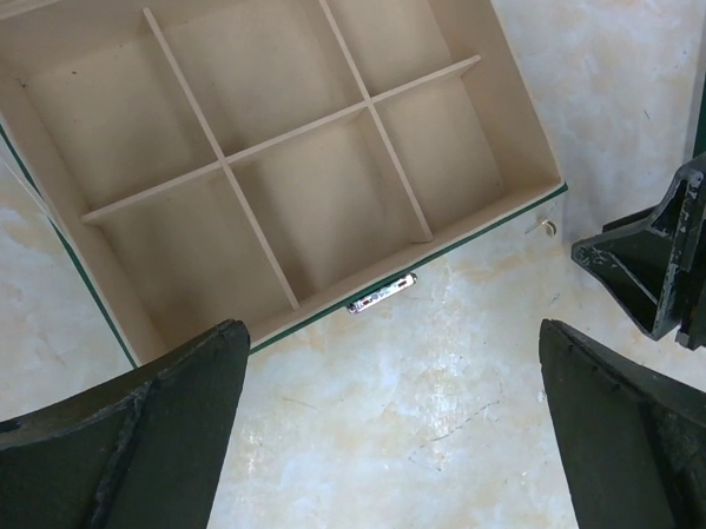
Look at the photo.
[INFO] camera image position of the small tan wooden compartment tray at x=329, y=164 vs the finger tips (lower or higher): Higher
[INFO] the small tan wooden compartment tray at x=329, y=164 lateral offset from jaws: Left: 4 centimetres
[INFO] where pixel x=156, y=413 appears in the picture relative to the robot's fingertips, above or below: Below
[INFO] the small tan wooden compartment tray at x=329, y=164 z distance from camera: 29 centimetres
